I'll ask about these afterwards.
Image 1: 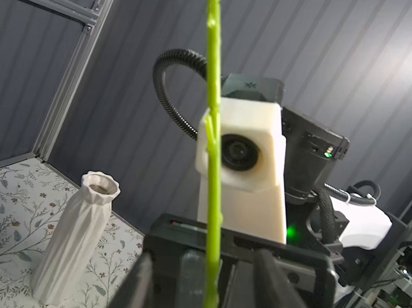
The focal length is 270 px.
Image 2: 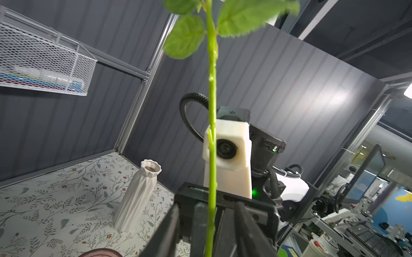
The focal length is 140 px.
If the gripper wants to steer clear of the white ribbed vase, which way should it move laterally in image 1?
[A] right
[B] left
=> A
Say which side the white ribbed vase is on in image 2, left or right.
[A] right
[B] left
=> B
